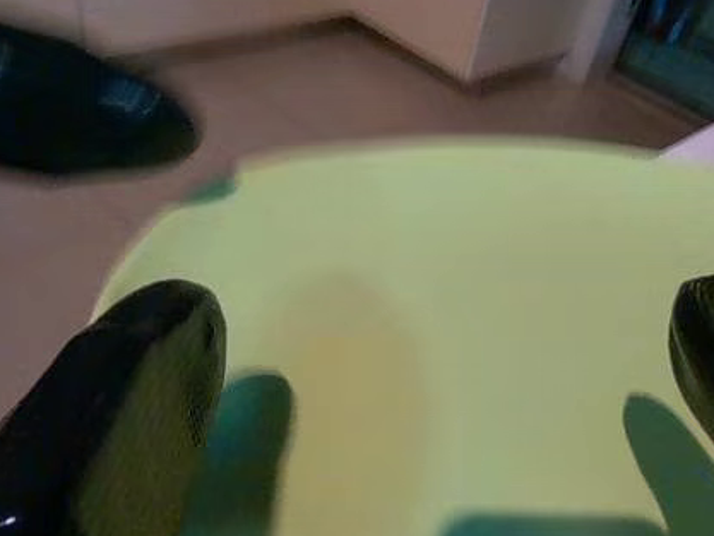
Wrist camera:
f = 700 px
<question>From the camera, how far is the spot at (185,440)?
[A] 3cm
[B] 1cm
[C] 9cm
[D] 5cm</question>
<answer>C</answer>
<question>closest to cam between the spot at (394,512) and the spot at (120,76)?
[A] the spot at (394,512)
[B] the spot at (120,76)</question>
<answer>A</answer>
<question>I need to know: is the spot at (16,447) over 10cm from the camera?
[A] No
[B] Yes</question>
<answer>A</answer>
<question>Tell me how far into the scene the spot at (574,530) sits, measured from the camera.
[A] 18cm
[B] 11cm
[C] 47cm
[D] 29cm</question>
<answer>B</answer>
